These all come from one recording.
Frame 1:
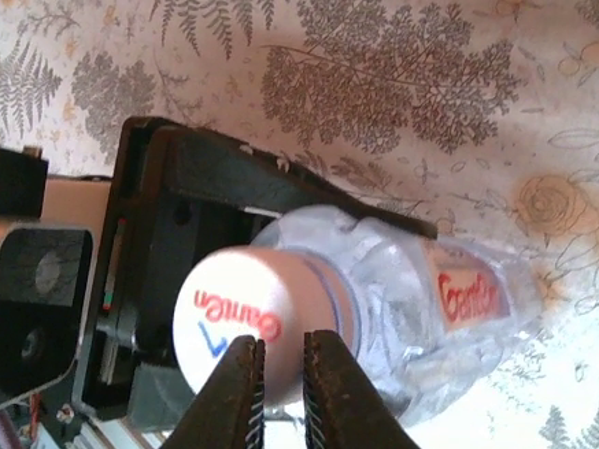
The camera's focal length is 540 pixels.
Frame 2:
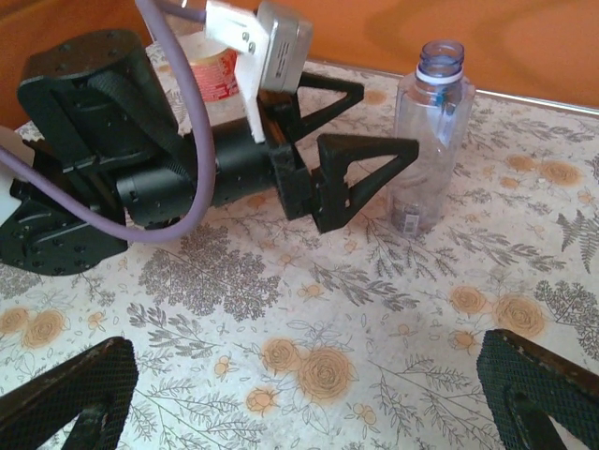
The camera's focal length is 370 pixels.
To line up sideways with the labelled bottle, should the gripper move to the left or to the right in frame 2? right
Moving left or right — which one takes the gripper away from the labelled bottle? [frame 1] left
